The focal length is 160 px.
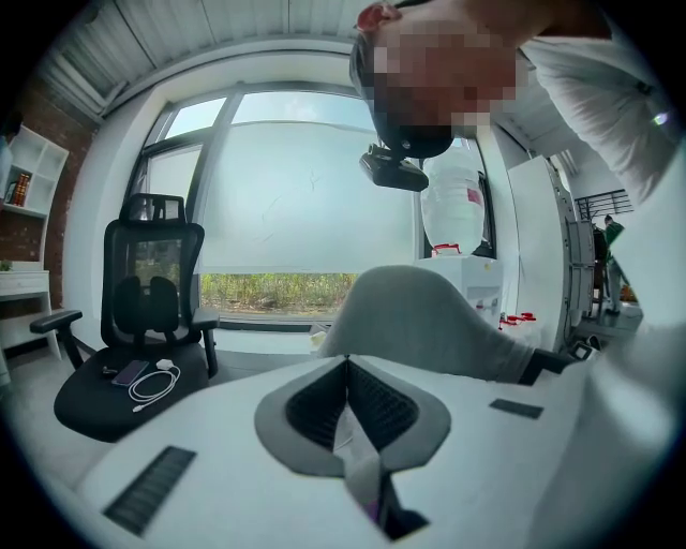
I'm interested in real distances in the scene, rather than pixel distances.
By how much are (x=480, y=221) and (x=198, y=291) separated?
1659 mm

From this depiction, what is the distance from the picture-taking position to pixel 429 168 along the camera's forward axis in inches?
22.52

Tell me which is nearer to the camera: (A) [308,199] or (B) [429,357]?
(B) [429,357]

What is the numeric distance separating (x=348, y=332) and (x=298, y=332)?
2.809 ft

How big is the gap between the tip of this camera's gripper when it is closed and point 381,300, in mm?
222

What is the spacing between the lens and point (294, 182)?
1011 millimetres

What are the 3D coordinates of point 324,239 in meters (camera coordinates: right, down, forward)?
(-0.127, -0.242, 1.059)

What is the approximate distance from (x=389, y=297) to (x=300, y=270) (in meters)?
0.813

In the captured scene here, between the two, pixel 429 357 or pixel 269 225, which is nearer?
pixel 429 357

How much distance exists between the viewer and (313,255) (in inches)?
41.41

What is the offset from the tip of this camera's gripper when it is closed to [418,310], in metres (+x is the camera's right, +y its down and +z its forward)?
(0.156, 0.022, 0.219)

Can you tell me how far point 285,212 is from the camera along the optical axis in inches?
39.83

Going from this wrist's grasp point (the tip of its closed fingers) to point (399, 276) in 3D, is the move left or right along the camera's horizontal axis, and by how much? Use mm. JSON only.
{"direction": "right", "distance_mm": 118}

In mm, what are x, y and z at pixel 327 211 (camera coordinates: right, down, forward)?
(-108, -438, 1057)

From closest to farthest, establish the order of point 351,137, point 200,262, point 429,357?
point 429,357, point 200,262, point 351,137

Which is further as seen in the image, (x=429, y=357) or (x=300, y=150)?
(x=300, y=150)

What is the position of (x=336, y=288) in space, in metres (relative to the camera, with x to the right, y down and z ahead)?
(-0.050, 0.093, 1.120)

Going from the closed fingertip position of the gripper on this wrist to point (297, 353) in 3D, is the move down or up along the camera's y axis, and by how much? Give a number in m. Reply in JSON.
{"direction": "down", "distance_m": 0.346}

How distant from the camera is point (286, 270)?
1027 mm

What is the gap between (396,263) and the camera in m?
1.148

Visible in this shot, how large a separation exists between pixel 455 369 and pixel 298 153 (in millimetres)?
1454

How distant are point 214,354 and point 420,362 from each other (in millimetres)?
670

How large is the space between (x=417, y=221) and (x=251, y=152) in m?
1.377

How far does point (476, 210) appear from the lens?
0.499m

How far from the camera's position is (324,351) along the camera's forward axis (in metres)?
0.242

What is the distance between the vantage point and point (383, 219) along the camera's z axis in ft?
3.682

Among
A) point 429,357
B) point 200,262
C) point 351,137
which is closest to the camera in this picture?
point 429,357
